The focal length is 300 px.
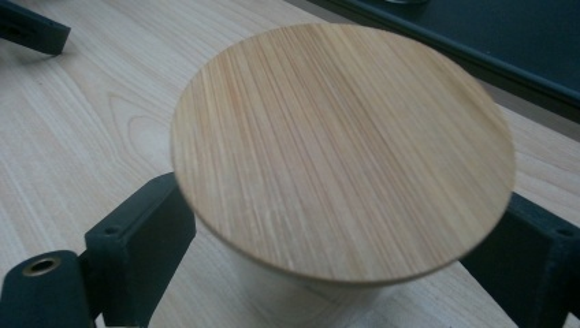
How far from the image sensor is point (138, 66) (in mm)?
197

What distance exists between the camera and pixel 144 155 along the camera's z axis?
153 millimetres

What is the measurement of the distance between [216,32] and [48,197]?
0.491ft

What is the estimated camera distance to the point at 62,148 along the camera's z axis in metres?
0.16

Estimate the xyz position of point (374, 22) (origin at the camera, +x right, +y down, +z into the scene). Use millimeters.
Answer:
(62, -104, 217)

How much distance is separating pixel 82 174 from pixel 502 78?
0.797 ft

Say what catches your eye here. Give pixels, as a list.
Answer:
- round wooden lid [342,149]

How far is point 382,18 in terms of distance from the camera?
8.36 inches

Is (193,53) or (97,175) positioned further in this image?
(193,53)

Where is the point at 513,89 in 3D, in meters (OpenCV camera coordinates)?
(0.134, -0.044, 0.176)

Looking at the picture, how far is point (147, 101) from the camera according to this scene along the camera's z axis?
176mm

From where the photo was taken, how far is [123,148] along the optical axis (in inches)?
6.13

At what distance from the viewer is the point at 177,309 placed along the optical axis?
11.1 cm

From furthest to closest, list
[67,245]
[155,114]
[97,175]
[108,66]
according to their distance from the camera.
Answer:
[108,66] → [155,114] → [97,175] → [67,245]

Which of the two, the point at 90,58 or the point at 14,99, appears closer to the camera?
the point at 14,99

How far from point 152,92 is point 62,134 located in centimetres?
5.3

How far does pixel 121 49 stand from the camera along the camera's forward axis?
20.9 centimetres

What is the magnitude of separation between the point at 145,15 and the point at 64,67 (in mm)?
74
